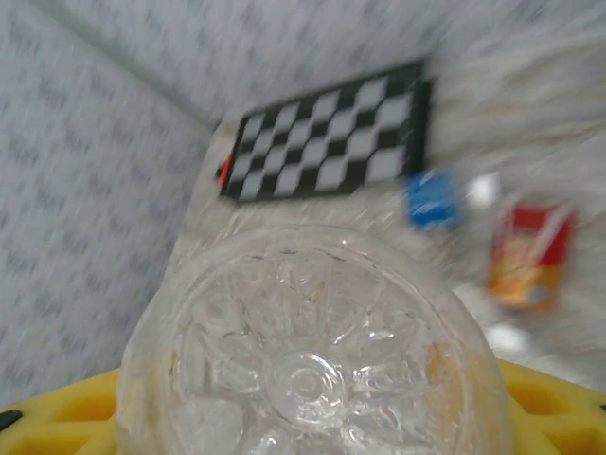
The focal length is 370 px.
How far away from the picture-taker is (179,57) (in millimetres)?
685

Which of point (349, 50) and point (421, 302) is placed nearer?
point (421, 302)

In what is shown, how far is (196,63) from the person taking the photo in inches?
27.06

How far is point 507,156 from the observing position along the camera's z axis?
1.371ft

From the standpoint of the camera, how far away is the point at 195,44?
0.640m

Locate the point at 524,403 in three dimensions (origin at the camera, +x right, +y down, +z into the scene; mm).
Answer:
(42, 33, 69)

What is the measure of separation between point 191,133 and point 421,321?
863 millimetres

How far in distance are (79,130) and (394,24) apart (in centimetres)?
57.2

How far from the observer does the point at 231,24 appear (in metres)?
0.573

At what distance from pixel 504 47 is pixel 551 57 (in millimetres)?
64

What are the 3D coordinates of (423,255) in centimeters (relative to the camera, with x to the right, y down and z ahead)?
(14.1, 3.2, 43.6)

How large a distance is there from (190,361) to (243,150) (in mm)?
621

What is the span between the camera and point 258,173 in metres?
0.615

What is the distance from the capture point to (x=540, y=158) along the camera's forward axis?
0.396m

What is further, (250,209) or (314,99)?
(250,209)

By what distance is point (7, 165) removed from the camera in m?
0.593

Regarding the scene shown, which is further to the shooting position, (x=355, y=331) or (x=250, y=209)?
(x=250, y=209)

